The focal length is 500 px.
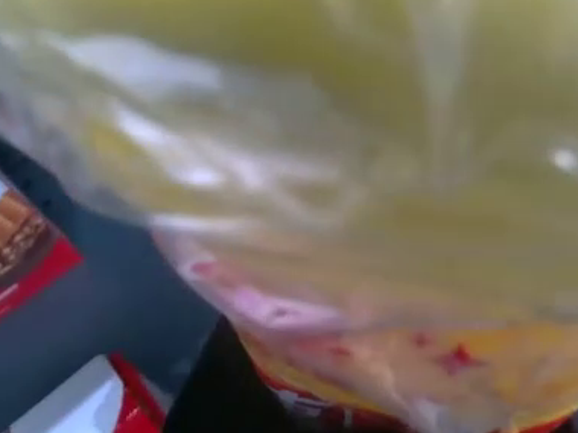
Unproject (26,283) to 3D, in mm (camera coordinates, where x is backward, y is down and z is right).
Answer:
(-351, 43, -168)

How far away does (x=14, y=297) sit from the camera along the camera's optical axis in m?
0.35

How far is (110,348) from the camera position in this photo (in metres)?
0.34

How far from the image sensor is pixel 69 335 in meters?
0.35

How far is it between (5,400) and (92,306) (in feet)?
0.23

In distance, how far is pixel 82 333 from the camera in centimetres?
34.5

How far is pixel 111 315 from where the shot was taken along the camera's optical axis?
351mm

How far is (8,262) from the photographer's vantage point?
0.33 m

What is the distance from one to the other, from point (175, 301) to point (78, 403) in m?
0.18

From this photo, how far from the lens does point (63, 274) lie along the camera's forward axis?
0.37 meters

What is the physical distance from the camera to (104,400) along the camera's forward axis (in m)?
0.18

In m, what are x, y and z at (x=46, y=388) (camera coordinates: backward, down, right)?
(-0.329, 0.105, -0.146)

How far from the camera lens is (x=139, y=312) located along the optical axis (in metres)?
0.35

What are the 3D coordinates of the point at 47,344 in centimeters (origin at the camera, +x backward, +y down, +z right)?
(-34.4, 8.2, -15.2)
